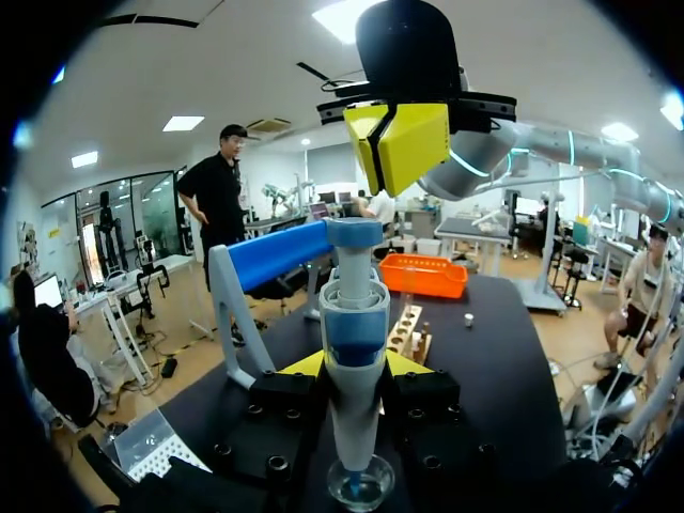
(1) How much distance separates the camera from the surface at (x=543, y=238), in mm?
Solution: 3557 millimetres
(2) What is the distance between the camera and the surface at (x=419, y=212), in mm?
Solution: 3877 millimetres
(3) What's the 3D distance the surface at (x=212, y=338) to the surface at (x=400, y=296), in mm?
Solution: 1769 millimetres
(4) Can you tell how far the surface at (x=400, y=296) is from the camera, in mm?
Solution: 719 millimetres
